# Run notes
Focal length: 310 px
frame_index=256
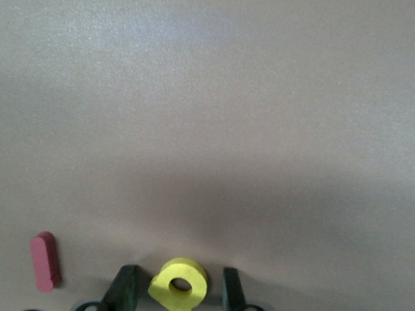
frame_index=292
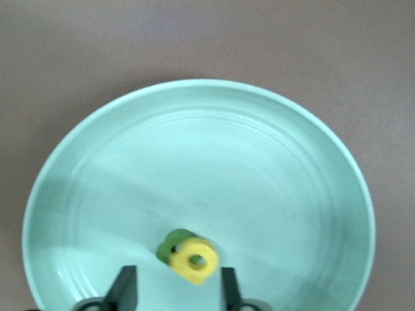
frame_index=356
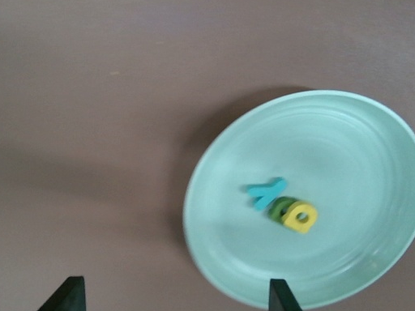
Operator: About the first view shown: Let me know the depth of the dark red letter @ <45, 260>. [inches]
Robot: 5.7 inches
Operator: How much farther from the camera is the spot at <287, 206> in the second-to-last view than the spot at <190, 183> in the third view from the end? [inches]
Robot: 1.8 inches
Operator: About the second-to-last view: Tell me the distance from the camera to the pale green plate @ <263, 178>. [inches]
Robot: 7.4 inches
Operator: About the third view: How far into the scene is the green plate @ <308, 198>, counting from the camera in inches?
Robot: 10.8 inches
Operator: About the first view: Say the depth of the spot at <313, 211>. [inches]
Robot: 5.9 inches
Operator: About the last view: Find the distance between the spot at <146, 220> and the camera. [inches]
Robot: 10.8 inches
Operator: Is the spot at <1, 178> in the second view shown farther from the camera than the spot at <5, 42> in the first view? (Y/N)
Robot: Y
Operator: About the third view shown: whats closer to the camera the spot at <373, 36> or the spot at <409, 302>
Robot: the spot at <373, 36>
